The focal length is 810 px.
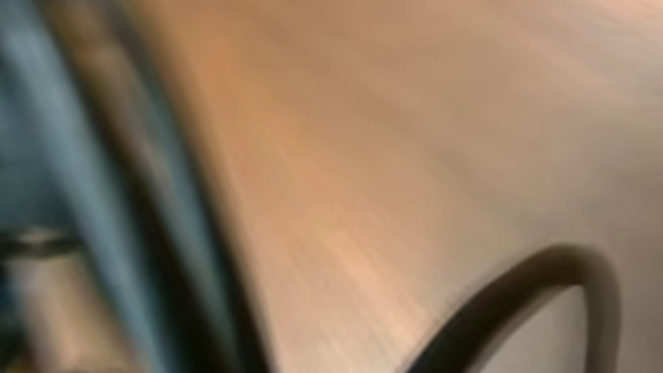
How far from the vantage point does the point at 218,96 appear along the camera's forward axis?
49.3cm

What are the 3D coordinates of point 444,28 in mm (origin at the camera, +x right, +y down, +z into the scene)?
(47, -65, 347)

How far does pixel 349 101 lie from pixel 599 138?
14.1cm

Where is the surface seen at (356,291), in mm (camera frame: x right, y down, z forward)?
(11, 47, 359)

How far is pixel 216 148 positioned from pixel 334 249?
0.447 feet

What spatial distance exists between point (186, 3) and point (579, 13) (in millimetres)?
323

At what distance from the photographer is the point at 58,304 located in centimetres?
64.3

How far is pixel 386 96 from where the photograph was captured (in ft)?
1.205

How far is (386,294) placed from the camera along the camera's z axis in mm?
344

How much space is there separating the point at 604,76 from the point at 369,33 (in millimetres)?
134

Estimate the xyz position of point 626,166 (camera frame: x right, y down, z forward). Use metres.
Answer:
(0.095, -0.006, 0.266)

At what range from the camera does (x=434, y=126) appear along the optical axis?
34.0 centimetres

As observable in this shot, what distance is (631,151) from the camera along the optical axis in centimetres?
26.6

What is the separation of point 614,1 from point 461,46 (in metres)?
0.069

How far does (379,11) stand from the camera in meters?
0.384

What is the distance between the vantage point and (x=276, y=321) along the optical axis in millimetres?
402

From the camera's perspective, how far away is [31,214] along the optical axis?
134 millimetres
